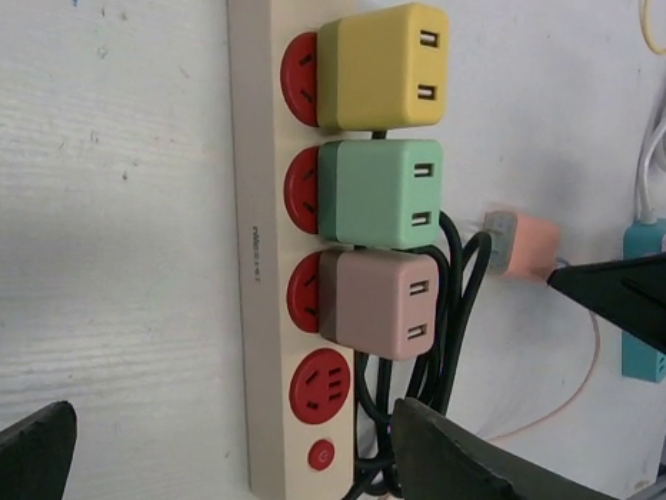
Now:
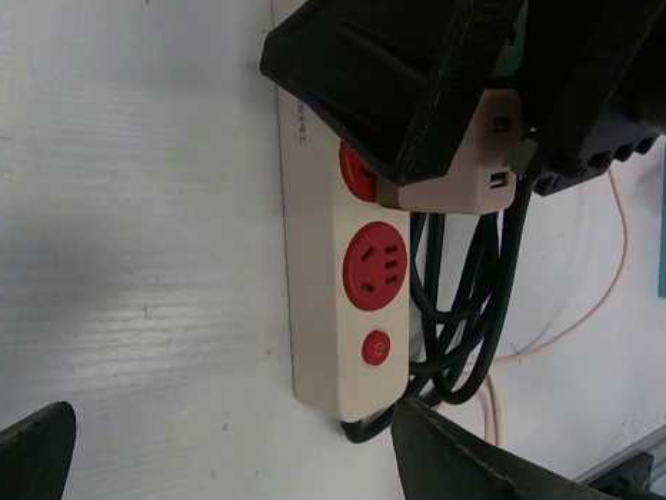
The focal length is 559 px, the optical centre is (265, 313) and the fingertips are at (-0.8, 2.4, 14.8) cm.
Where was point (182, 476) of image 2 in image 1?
out of view
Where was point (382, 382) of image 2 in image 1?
[327, 483]
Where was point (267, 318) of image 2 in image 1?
[225, 426]
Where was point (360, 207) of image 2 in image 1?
[307, 337]
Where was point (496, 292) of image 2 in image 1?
[436, 401]
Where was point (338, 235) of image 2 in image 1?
[285, 362]
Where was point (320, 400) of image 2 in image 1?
[273, 498]
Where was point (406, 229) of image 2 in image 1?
[350, 354]
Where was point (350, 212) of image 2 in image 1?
[298, 341]
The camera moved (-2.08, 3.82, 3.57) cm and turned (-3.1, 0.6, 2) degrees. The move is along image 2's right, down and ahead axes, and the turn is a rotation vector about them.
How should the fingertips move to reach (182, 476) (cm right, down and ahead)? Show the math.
Match in image 1: out of view, so can't triangulate
Depth ≈ 22.4 cm
Right of the camera = (x − centre x) × depth ÷ focal length = (182 − 265) × 22.4 ÷ 559 = -3.3 cm
Down from the camera = (y − centre y) × depth ÷ focal length = (476 − 313) × 22.4 ÷ 559 = 6.5 cm
From the fingertips = (right, down, depth) − fingertips = (-3.3, 6.5, 22.4) − (-0.8, 2.4, 14.8) = (-2.5, 4.1, 7.6) cm
Between the fingers? no
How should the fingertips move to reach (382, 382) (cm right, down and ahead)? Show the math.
Match in image 1: (327, 483)
Lens distortion: small
Corrected for the turn = (327, 483) rotated by (3.1, -0.6, -2) degrees = (325, 448)
Parallax in y = 448 − 382 = 66 px
Pixels from centre = 448 − 313 = 135 px
Depth = (focal length × move down − pixels from centre × move ahead) ÷ parallax = (559 × 3.82 − 135 × 3.57) ÷ 66 = (2135.38 − 481.95) ÷ 66 = 1653.43 ÷ 66 = 25.1 cm
Right of the camera = (x − centre x) × depth ÷ focal length = (382 − 265) × 25.1 ÷ 559 = 5.3 cm
Down from the camera = (y − centre y) × depth ÷ focal length = (382 − 313) × 25.1 ÷ 559 = 3.1 cm
From the fingertips = (right, down, depth) − fingertips = (5.3, 3.1, 25.1) − (-0.8, 2.4, 14.8) = (6.1, 0.7, 10.3) cm
Between the fingers? no
